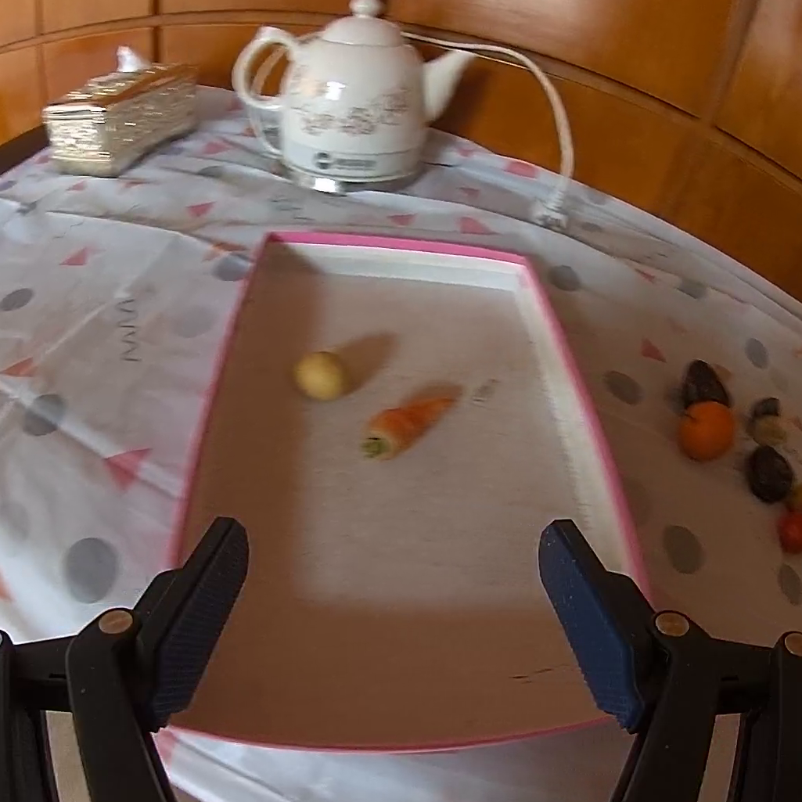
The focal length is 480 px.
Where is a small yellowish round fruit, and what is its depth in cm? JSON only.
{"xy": [319, 374], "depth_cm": 23.7}
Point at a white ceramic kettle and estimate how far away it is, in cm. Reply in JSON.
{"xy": [358, 98], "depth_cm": 36.5}
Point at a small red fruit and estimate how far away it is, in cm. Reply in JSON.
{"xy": [793, 529], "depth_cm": 22.1}
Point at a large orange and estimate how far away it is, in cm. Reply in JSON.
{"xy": [706, 427], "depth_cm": 24.8}
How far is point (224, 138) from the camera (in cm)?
49.9
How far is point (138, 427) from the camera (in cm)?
22.4
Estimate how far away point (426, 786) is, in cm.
13.9
